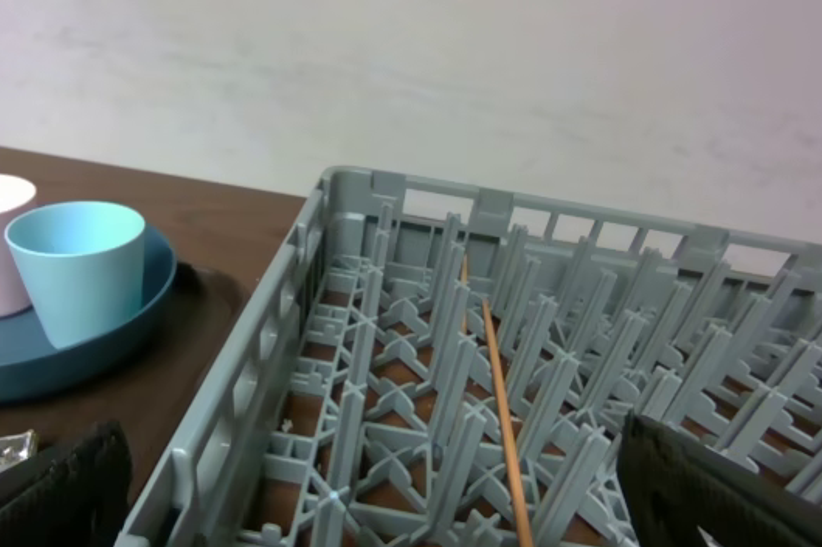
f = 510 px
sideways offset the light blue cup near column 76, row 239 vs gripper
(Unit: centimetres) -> Probably 19.4 centimetres left.
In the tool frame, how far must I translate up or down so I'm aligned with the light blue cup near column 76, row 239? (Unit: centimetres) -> It's 4.5 centimetres down in the gripper's frame.
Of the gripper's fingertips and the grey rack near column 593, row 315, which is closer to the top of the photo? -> The grey rack near column 593, row 315 is nearer the top of the photo than the gripper's fingertips.
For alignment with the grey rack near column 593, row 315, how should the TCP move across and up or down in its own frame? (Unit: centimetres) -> You'd move 18.2 centimetres right and 12.3 centimetres down.
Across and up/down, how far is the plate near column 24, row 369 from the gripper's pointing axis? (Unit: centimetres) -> Shift 18.0 centimetres left and 8.3 centimetres down.
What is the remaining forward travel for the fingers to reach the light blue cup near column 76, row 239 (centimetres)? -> The light blue cup near column 76, row 239 is 24.3 centimetres ahead.
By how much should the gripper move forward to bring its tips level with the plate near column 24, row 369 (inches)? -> Approx. 5.7 inches.
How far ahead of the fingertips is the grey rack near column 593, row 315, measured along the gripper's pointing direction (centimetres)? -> Roughly 28.2 centimetres.
